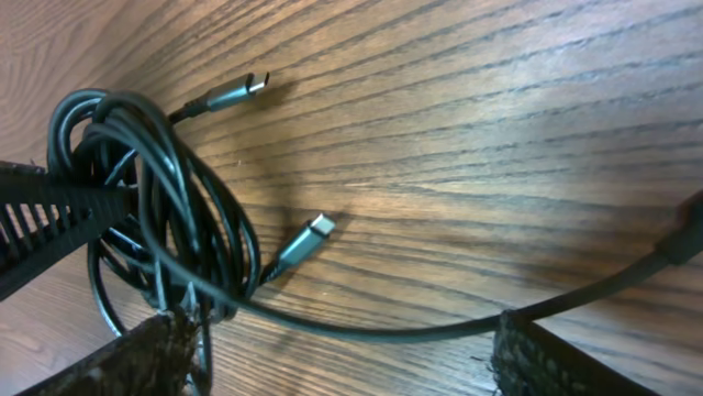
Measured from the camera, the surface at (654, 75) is 9 centimeters away.
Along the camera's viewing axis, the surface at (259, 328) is 18 centimeters out.
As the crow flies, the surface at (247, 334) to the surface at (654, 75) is 20 centimeters.
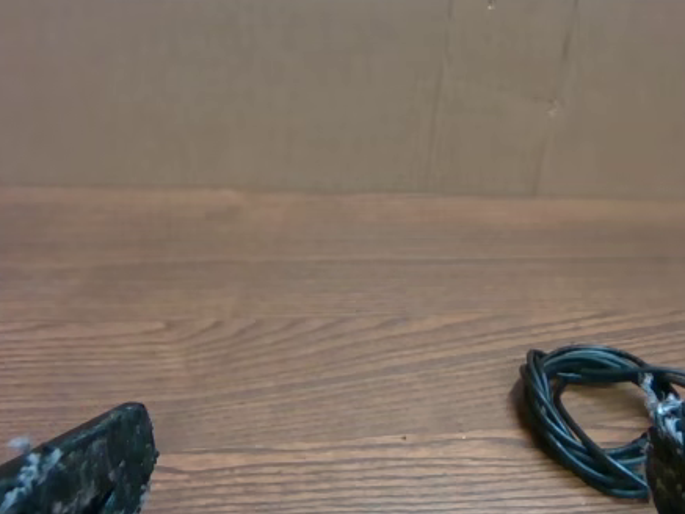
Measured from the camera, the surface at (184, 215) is 55 centimeters away.
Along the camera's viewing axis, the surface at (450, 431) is 31 centimeters out.
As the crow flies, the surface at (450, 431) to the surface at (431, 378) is 5 centimeters.
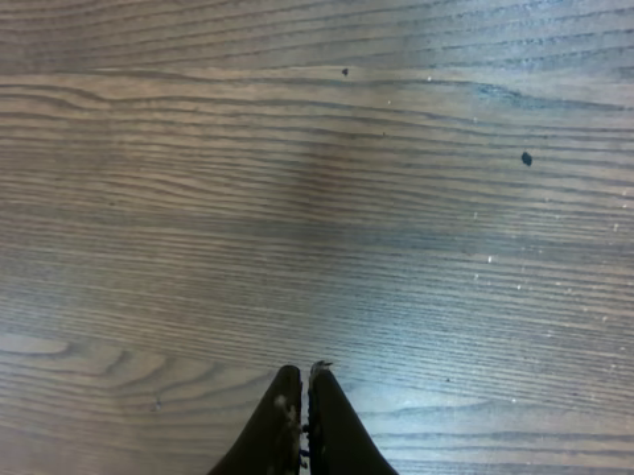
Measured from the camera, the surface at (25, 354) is 29 centimeters away.
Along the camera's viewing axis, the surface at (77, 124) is 23 centimeters out.
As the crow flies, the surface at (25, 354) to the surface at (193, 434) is 13 centimeters.
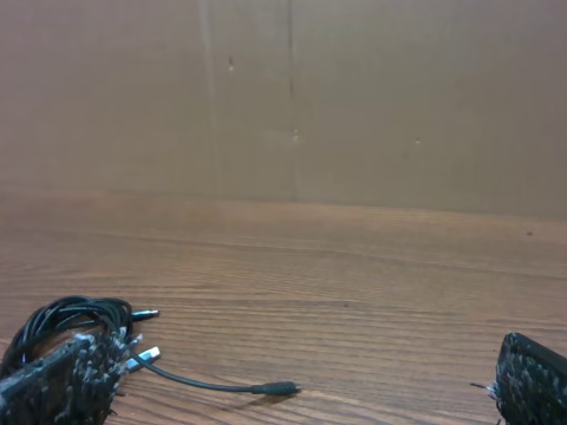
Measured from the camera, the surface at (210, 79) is 62 centimeters away.
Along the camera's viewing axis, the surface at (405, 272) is 44 centimeters out.
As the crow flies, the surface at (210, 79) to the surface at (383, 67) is 27 centimeters.
